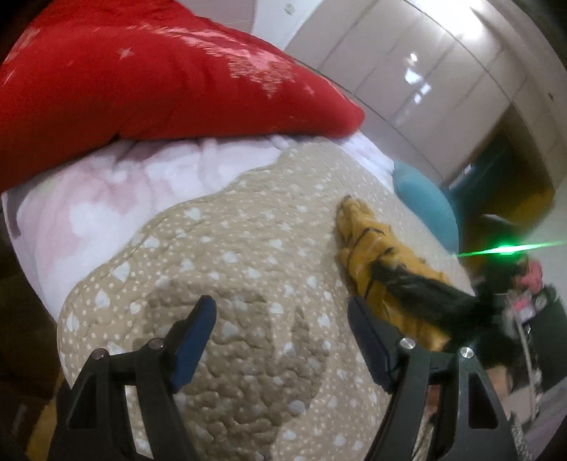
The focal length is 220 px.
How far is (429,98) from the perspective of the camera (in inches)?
59.45

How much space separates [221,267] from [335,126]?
2.006 ft

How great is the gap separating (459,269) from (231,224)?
966mm

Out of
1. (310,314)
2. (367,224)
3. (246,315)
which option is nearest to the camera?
(246,315)

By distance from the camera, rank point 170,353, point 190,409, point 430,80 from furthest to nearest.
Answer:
point 430,80, point 190,409, point 170,353

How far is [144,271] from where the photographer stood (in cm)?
13.9

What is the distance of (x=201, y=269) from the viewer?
171mm

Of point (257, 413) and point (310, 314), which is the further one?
point (310, 314)

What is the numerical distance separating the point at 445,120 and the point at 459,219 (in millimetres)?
1861

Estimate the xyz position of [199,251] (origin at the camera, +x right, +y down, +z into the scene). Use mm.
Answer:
(-73, 18, 182)

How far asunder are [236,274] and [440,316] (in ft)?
0.576

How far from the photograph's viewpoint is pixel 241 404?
4.53 inches

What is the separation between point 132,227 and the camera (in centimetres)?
15.8

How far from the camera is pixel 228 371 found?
0.126 m

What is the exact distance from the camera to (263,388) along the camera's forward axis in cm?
12.9

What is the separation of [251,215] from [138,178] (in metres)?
0.141

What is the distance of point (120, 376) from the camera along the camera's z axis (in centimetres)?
5.1

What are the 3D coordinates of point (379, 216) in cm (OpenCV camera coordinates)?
(23.6, -3.5, 50.8)

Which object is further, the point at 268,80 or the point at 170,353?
the point at 268,80

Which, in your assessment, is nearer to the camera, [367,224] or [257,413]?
[257,413]

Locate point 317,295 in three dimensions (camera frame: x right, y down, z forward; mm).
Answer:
(37, 71, 232)

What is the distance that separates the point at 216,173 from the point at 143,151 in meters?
0.107

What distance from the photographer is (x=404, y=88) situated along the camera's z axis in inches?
61.80
